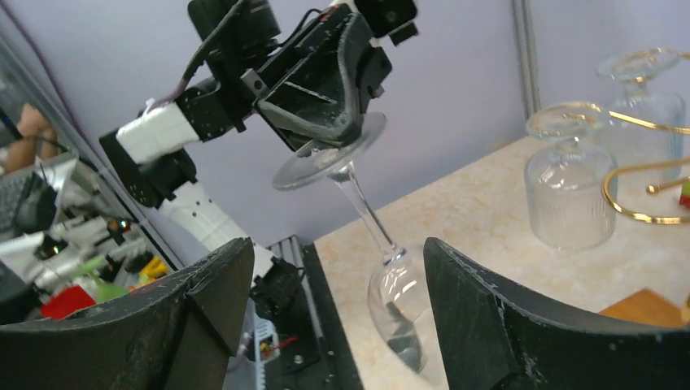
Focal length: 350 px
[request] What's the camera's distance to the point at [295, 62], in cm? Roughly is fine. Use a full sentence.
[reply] In camera coordinates, the point at [295, 62] has a depth of 25 centimeters.
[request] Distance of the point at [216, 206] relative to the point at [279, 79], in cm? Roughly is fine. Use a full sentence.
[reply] The point at [279, 79] and the point at [216, 206] are 38 centimeters apart.
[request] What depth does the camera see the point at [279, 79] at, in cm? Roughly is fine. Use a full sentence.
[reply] The point at [279, 79] sits 25 centimeters from the camera.
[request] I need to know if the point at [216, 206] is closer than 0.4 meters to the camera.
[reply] No.
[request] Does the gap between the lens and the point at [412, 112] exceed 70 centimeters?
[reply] Yes.
